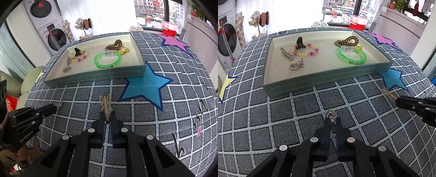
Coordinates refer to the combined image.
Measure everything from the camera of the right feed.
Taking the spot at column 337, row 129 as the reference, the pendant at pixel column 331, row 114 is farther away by 51 mm.
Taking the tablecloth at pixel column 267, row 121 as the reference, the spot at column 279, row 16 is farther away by 1091 mm.
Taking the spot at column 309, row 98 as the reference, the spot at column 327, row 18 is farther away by 1453 mm.
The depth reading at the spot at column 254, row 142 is 104 mm.
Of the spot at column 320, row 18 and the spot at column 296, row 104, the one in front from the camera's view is the spot at column 296, row 104.
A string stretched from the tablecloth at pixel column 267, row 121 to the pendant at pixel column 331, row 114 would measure 100 mm.
